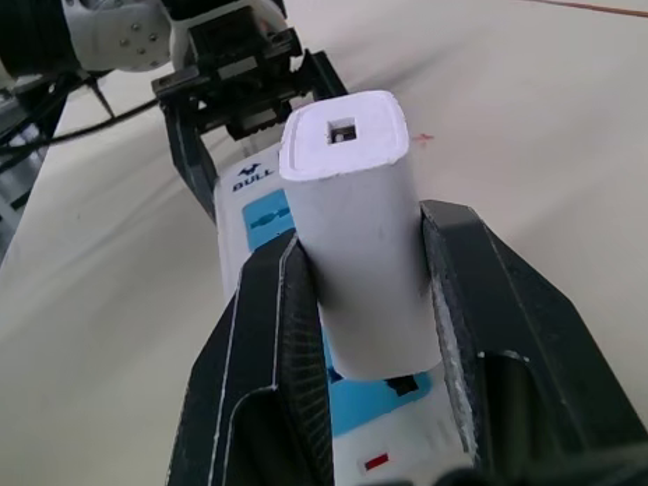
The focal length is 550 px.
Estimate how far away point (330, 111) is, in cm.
10.5
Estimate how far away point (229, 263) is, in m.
0.178
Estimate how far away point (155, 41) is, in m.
0.316
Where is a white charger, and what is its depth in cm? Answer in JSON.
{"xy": [344, 145], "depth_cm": 9.1}
